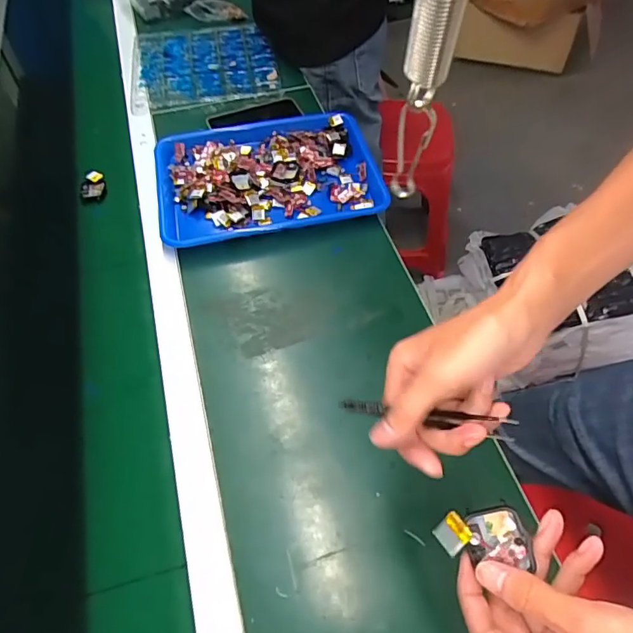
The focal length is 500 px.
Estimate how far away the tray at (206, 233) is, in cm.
78.9
